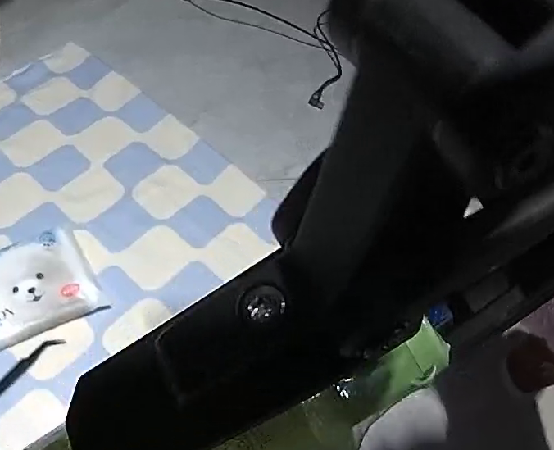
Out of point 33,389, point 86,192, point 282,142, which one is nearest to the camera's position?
point 33,389

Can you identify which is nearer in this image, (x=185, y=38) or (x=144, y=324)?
(x=144, y=324)

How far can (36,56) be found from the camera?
58.2 cm

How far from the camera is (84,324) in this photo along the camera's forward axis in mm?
428

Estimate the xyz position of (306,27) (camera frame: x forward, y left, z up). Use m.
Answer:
(0.772, -0.059, 0.308)

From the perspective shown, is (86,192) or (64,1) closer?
(86,192)

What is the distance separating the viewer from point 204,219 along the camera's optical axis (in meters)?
0.520

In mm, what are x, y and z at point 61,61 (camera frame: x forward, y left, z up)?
(588, 260, 214)

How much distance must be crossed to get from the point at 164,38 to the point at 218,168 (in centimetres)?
23.8

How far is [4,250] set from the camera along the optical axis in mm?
432

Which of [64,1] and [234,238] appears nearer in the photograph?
[234,238]

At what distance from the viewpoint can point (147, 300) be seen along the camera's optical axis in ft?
1.500

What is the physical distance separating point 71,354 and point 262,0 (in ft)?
2.074

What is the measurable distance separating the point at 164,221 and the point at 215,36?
0.330m

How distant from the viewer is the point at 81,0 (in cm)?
67.8

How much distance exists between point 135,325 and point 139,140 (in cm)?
21.6

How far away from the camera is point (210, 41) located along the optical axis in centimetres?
68.8

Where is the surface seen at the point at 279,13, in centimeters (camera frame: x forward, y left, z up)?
(77.6, -2.1, 33.4)

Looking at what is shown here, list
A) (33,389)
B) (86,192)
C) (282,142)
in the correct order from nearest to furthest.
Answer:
(33,389) < (86,192) < (282,142)

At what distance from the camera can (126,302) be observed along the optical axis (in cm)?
45.0

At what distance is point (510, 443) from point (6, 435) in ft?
1.691

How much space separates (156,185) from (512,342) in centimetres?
44.4

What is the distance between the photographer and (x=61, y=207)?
18.86 inches
